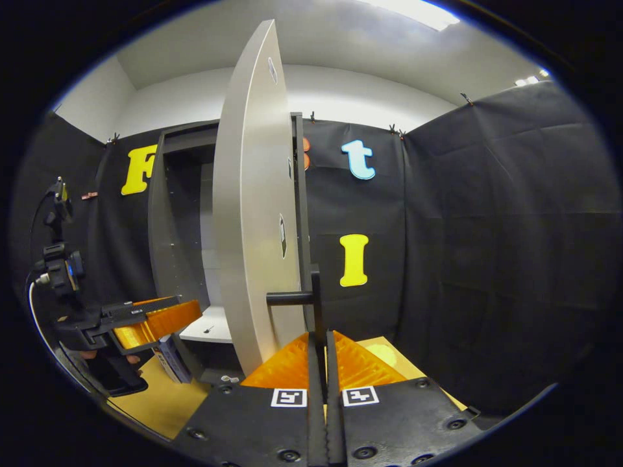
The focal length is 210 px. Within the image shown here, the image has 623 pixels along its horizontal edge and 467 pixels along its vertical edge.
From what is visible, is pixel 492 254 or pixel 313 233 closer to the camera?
pixel 492 254

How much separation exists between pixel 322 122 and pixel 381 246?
850 mm

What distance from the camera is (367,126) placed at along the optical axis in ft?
3.549

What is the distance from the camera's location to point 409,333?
3.395 ft

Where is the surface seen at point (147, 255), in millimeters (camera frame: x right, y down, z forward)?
(-762, 111, 740)

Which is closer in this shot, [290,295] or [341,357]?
[341,357]

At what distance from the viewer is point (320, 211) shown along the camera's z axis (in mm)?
1007

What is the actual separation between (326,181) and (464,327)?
1.079 meters

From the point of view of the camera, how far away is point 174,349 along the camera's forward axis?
498 millimetres

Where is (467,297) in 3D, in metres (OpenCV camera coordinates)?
(0.709, 0.326, 0.708)

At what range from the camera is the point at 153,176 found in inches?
15.38

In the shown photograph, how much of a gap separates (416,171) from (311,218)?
2.243 ft

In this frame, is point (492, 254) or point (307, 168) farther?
point (307, 168)

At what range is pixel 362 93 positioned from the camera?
1.118 m

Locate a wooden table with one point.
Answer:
(159, 402)

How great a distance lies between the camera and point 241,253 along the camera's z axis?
0.114 meters

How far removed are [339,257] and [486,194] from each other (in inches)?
30.82

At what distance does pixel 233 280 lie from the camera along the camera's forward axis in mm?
114
